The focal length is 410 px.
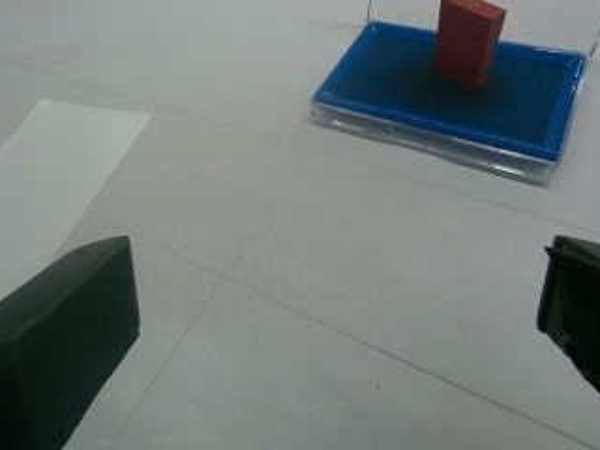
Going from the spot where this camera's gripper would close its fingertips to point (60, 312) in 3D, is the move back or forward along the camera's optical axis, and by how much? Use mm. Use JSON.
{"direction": "back", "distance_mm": 48}

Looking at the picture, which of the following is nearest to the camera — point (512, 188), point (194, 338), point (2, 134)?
point (194, 338)

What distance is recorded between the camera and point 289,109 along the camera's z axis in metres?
0.265

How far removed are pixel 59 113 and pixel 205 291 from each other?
0.662ft

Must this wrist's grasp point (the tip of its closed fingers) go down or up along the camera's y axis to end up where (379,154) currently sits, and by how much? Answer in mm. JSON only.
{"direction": "up", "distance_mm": 46}

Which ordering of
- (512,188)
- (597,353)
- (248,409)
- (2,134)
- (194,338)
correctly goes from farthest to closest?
1. (2,134)
2. (512,188)
3. (194,338)
4. (248,409)
5. (597,353)

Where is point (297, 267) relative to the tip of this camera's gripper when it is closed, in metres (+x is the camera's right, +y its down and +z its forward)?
(-0.010, 0.014, 0.088)

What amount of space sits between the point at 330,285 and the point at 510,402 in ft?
0.280

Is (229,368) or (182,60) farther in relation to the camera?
(182,60)

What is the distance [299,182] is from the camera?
23.0 cm

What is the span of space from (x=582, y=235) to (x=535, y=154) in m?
0.044

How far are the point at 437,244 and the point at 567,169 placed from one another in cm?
8.2

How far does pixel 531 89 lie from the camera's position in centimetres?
22.3

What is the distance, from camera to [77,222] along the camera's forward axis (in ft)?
0.779

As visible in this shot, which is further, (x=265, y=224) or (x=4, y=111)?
(x=4, y=111)

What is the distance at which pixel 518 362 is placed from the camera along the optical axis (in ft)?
0.533

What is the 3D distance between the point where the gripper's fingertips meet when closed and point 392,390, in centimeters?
8.4

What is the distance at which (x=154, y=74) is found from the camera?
31.0 centimetres

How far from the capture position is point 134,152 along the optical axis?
264 mm

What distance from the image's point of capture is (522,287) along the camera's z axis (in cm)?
17.9

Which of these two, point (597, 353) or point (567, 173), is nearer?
point (597, 353)

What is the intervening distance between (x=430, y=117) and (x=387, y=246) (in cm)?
7.8

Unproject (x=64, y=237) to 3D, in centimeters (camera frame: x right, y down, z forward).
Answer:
(-13.5, 0.7, 23.2)

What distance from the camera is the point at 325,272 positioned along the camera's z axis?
196 mm

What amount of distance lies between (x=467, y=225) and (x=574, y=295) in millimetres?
123

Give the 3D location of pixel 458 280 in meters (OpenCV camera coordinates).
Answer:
(0.072, 0.025, 0.185)

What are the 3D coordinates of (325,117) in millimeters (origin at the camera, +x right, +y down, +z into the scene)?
(16, -66, 251)
